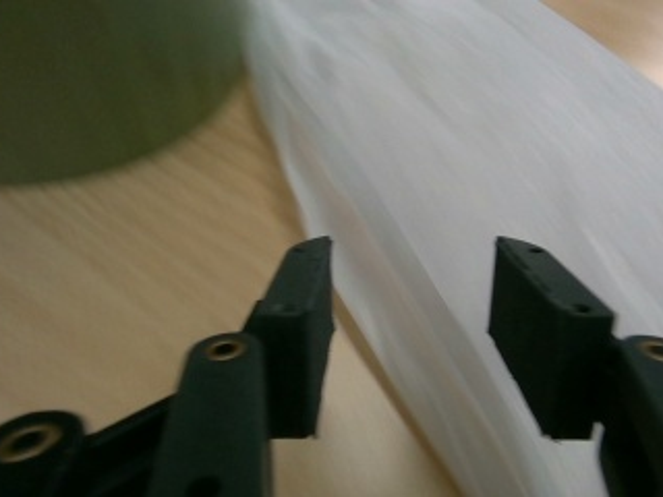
- Estimate how far from the lens the spot at pixel x=610, y=266 is. Round it.
- About 16 cm
- Estimate how far from the lens the spot at pixel x=608, y=83 is. Round it.
- About 23 cm
- Estimate how far from the lens the spot at pixel x=332, y=400 is. Round it.
- About 14 cm
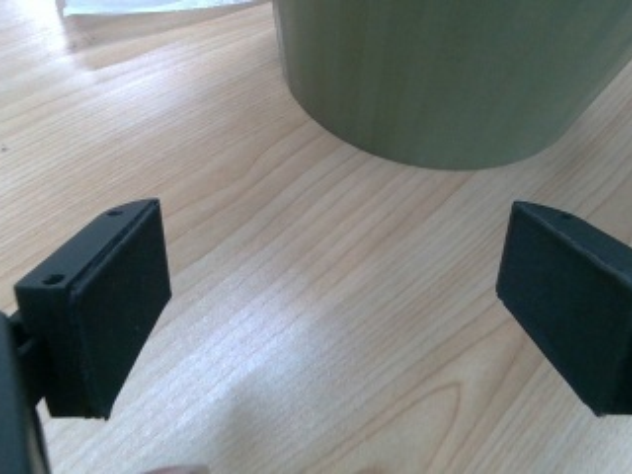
- Estimate how far from the lens the spot at pixel x=478, y=208 is. Round it.
- About 19 cm
- Estimate how far from the lens the spot at pixel x=465, y=445 is. Round it.
- About 14 cm
- Estimate how far from the lens the spot at pixel x=441, y=350 is. Round it.
- About 16 cm
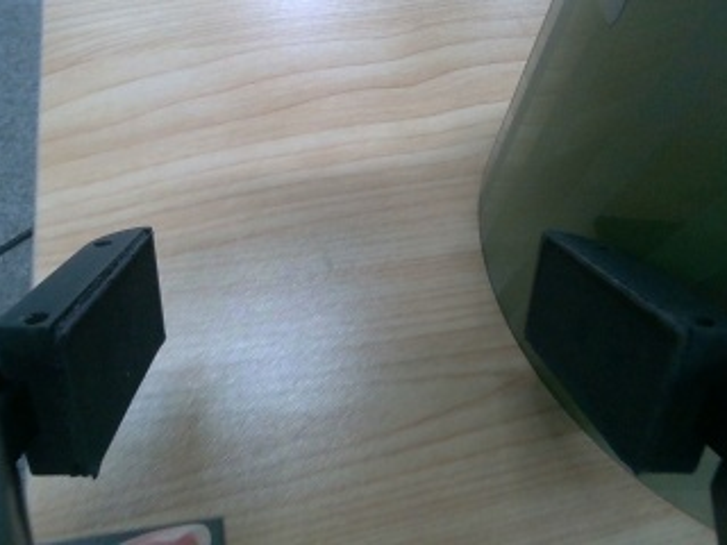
- Estimate how far from the lens the spot at pixel x=475, y=210 is. Round it.
- About 16 cm
- Estimate how far from the lens the spot at pixel x=266, y=64 is. Round it.
- About 17 cm
- Estimate how far from the lens the spot at pixel x=525, y=387 is. Round it.
- About 13 cm
